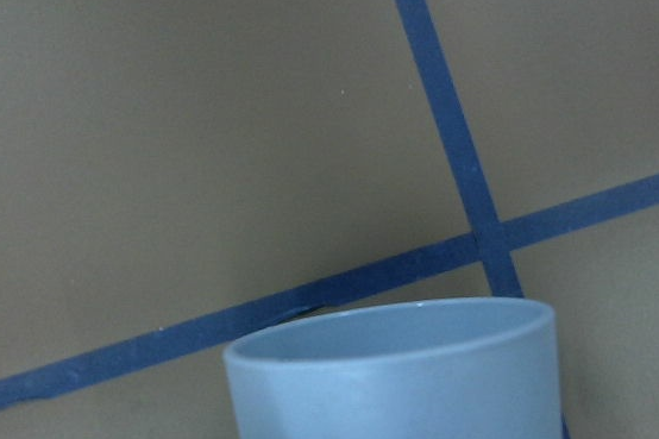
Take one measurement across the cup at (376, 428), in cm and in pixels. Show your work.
True size ≈ 7.3 cm
Edge pixels: (238, 431), (562, 425)
Size in the image = √((562 - 238)² + (431 - 425)²) = 324 px
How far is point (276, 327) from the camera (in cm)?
16.7
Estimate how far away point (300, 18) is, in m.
0.177
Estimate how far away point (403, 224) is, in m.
0.178
